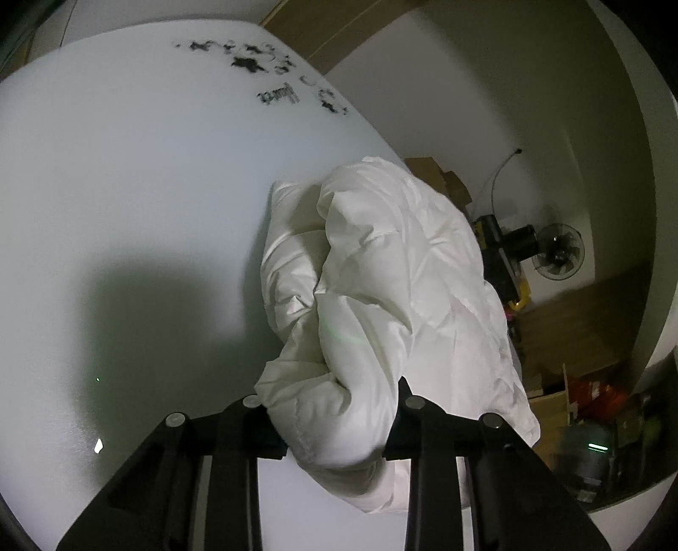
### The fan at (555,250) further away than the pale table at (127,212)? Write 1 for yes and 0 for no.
1

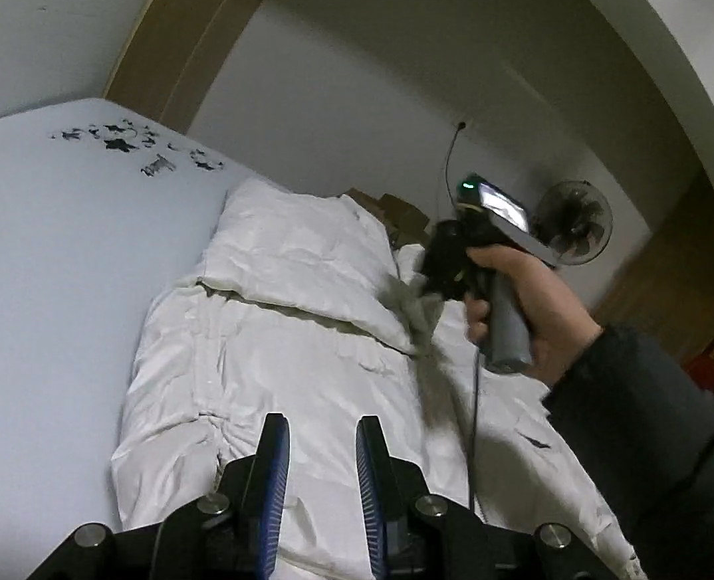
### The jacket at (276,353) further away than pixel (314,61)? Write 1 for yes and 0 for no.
0

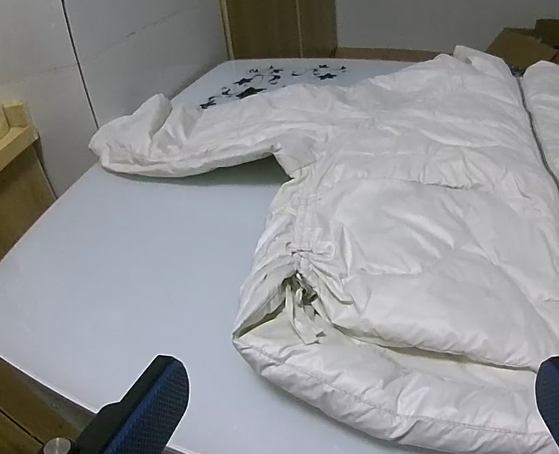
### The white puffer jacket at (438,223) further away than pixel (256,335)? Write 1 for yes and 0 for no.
1

